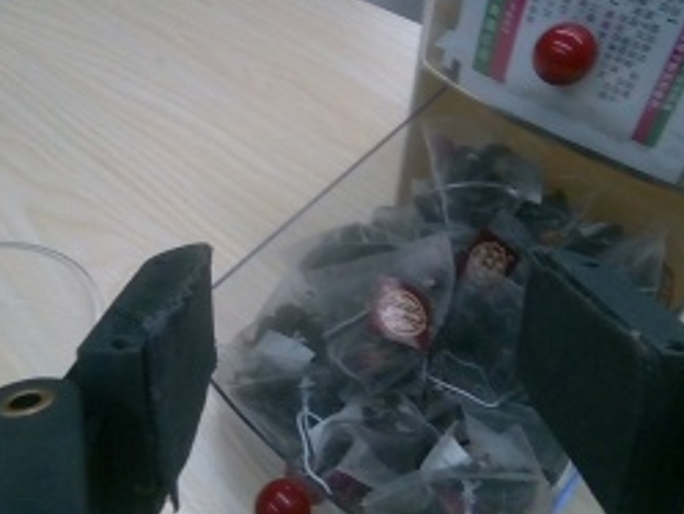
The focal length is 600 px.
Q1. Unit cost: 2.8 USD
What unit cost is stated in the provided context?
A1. The stated unit cost is 2.8 USD.

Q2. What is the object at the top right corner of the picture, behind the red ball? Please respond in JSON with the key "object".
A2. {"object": "printed label"}

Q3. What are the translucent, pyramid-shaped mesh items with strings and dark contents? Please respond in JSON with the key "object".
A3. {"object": "tea bags"}

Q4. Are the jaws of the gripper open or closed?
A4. Open

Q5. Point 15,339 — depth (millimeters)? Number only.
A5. 253

